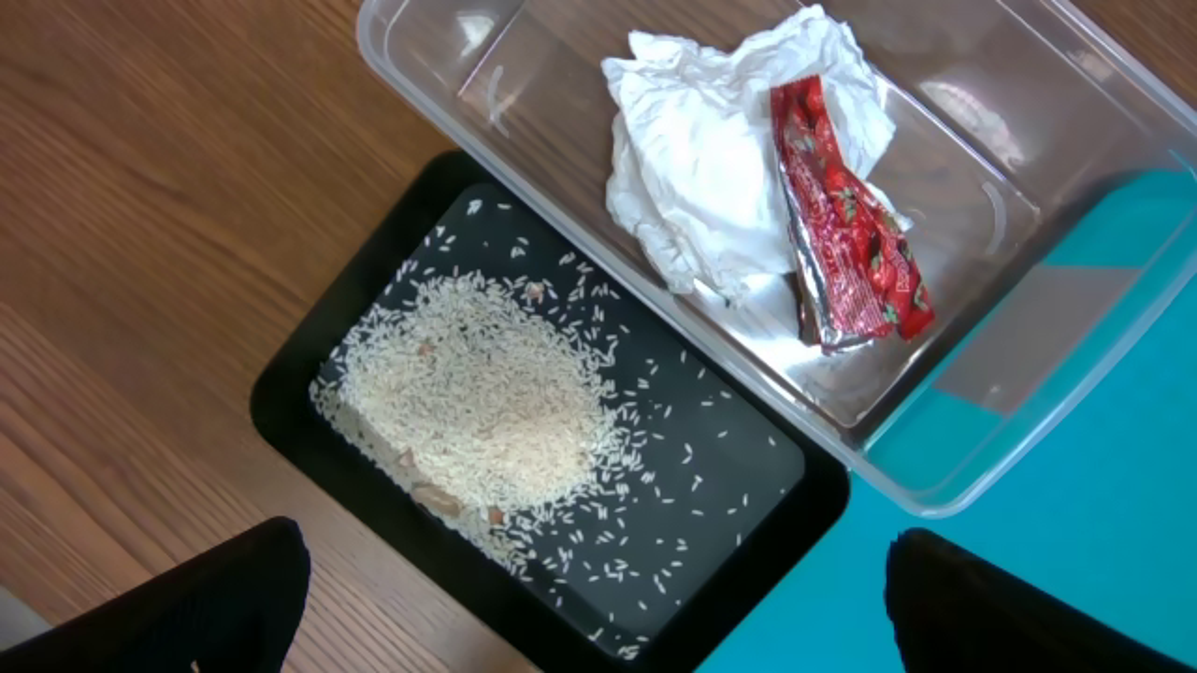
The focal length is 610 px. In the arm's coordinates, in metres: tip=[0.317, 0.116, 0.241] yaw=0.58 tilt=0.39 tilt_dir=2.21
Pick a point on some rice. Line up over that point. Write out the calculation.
Rice: pixel (475, 404)
Spot straight below the gripper: (609, 370)
Offset right in the picture ~ -0.076 m
Offset up in the picture ~ -0.021 m
Picture right, in the arm's axes = (cos(yaw), sin(yaw)) = (cos(0.58), sin(0.58)) = (0.836, 0.548)
Picture up, in the arm's axes = (-sin(yaw), cos(yaw)) = (-0.548, 0.836)
Move = offset right * picture right + offset up * picture up = -0.076 * (0.836, 0.548) + (-0.021) * (-0.548, 0.836) = (-0.052, -0.059) m
New position = tip + move = (0.317, 0.116) + (-0.052, -0.059) = (0.265, 0.057) m
Length of the move = sqrt((-0.052)**2 + (-0.059)**2) = 0.079 m
Lined up before the move (within 0.02 m)? 0.079 >= 0.02, so no
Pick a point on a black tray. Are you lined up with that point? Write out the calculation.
Black tray: pixel (305, 374)
Spot straight below the gripper: (609, 370)
Offset right in the picture ~ -0.174 m
Offset up in the picture ~ -0.004 m
Picture right, in the arm's axes = (cos(yaw), sin(yaw)) = (cos(0.58), sin(0.58)) = (0.836, 0.548)
Picture up, in the arm's axes = (-sin(yaw), cos(yaw)) = (-0.548, 0.836)
Move = offset right * picture right + offset up * picture up = -0.174 * (0.836, 0.548) + (-0.004) * (-0.548, 0.836) = (-0.143, -0.099) m
New position = tip + move = (0.317, 0.116) + (-0.143, -0.099) = (0.174, 0.017) m
Length of the move = sqrt((-0.143)**2 + (-0.099)**2) = 0.174 m
Lined up (within 0.02 m)? 0.174 >= 0.02, so no
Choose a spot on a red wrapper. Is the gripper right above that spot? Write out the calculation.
Red wrapper: pixel (851, 214)
Spot straight below the gripper: (609, 370)
Offset right in the picture ~ 0.113 m
Offset up in the picture ~ 0.081 m
Picture right, in the arm's axes = (cos(yaw), sin(yaw)) = (cos(0.58), sin(0.58)) = (0.836, 0.548)
Picture up, in the arm's axes = (-sin(yaw), cos(yaw)) = (-0.548, 0.836)
Move = offset right * picture right + offset up * picture up = 0.113 * (0.836, 0.548) + 0.081 * (-0.548, 0.836) = (0.050, 0.130) m
New position = tip + move = (0.317, 0.116) + (0.050, 0.130) = (0.367, 0.246) m
Length of the move = sqrt(0.050**2 + 0.130**2) = 0.139 m
Lined up (within 0.02 m)? 0.139 >= 0.02, so no
